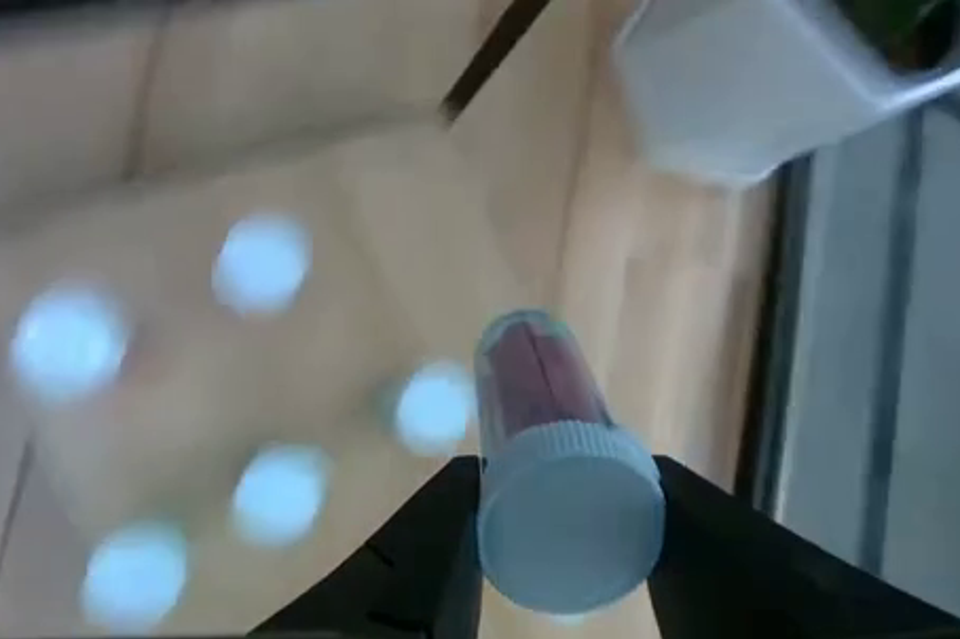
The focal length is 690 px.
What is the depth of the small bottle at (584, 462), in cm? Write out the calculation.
Real span ≈ 2.3 cm
Edge pixels: (483, 462), (654, 462)
Span in pixels = 654 - 483 = 171 px
Depth = focal length × real span / span in pixels = 690 × 2.3 / 171 = 9.3 cm
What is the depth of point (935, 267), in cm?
173.9
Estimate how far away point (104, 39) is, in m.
0.292
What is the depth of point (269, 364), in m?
0.272
